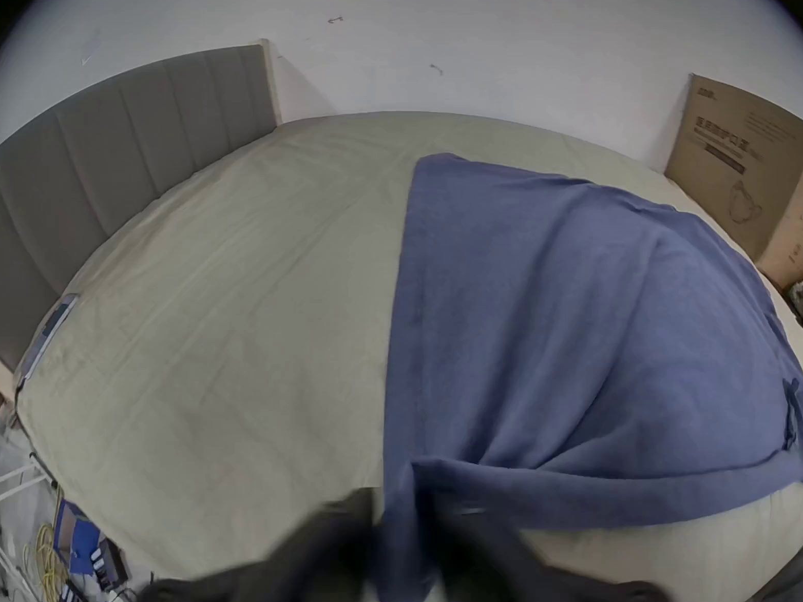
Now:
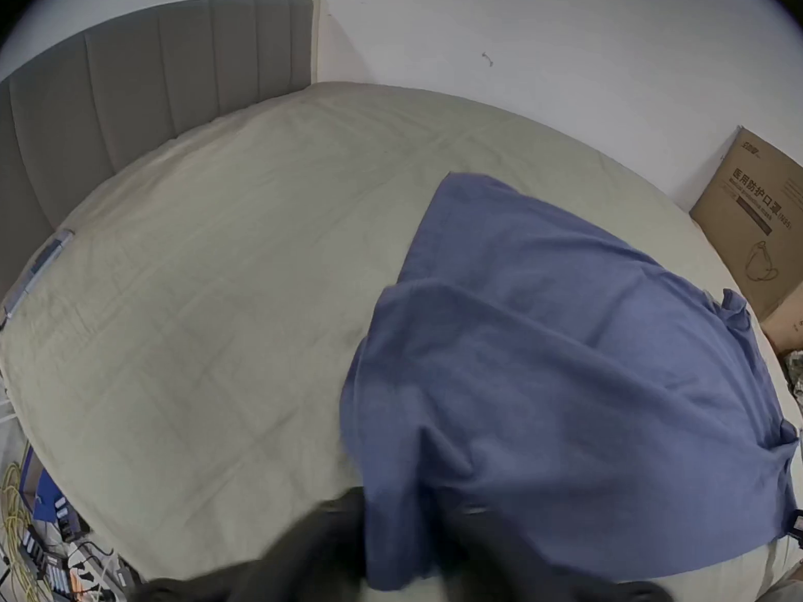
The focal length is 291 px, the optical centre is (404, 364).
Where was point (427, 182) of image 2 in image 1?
[393, 195]
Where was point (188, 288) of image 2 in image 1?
[189, 324]
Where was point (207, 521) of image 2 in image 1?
[221, 524]
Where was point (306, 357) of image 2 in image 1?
[298, 363]
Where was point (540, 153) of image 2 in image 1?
[501, 147]
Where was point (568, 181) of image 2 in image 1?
[532, 167]
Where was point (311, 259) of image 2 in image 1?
[294, 280]
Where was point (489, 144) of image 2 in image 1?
[450, 150]
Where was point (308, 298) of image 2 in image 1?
[295, 313]
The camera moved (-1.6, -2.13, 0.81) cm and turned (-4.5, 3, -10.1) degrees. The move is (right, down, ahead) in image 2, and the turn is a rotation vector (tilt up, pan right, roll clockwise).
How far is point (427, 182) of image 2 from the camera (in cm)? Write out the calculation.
Same point in image 1: (393, 195)
Lens distortion: too large to triangulate
Depth by eye ≈ 27.1 cm
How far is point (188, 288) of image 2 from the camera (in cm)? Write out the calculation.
Same point in image 1: (189, 324)
Lens distortion: too large to triangulate
Depth by eye ≈ 16.6 cm
